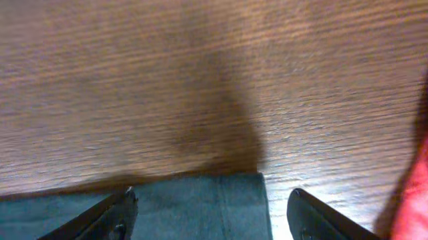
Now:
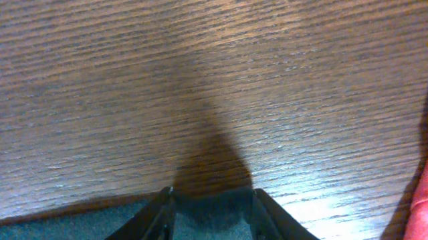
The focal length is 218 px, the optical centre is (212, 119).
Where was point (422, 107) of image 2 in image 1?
[416, 106]
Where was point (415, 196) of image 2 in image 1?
[405, 186]
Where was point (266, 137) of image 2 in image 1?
[275, 128]
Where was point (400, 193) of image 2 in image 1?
[392, 183]
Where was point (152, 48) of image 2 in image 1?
[179, 48]
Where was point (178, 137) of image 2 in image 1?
[198, 126]
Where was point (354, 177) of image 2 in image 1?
[351, 167]
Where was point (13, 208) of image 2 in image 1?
[56, 181]
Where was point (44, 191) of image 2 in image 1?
[83, 168]
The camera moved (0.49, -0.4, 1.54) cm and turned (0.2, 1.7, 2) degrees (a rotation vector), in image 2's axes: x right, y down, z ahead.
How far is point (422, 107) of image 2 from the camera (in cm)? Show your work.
Match in image 1: (416, 106)
Lens distortion: small
Without the rotation = (416, 106) rotated by (-0.2, -1.7, -2) degrees = (404, 100)
Parallax in x = 404 − 422 = -18 px
Pixels from centre = 404 − 212 = 192 px
Depth = (focal length × move right − pixels from centre × move ahead) ÷ parallax = (218 × 0.49 − 192 × 1.54) ÷ (-18) = (106.82 − 295.68) ÷ (-18) = -188.86 ÷ (-18) = 10.5 cm
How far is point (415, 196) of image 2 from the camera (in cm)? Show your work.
Match in image 1: (405, 186)
Lens distortion: small
Without the rotation = (405, 186) rotated by (-0.2, -1.7, -2) degrees = (396, 179)
Parallax in x = 396 − 415 = -19 px
Pixels from centre = 396 − 212 = 184 px
Depth = (focal length × move right − pixels from centre × move ahead) ÷ parallax = (218 × 0.49 − 184 × 1.54) ÷ (-19) = (106.82 − 283.36) ÷ (-19) = -176.54 ÷ (-19) = 9.3 cm
